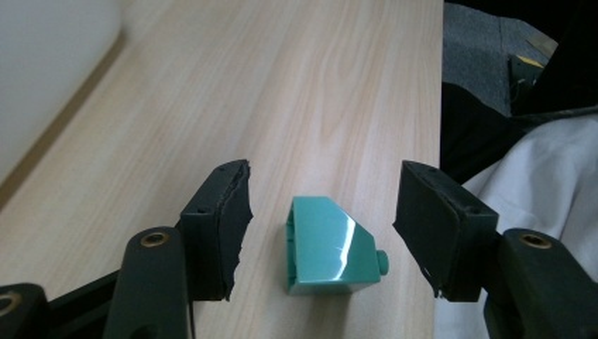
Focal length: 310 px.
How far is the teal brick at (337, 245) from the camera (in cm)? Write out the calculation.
Actual size ≈ 3.2 cm
Opposite edges: (287, 245), (374, 245)
Size in the image = 374 - 287 = 87 px
Distance from the camera = focal length * actual size / size in the image = 310 * 3.2 / 87 = 11.4 cm
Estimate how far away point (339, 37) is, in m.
0.211
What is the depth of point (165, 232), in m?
0.069
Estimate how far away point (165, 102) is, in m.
0.166
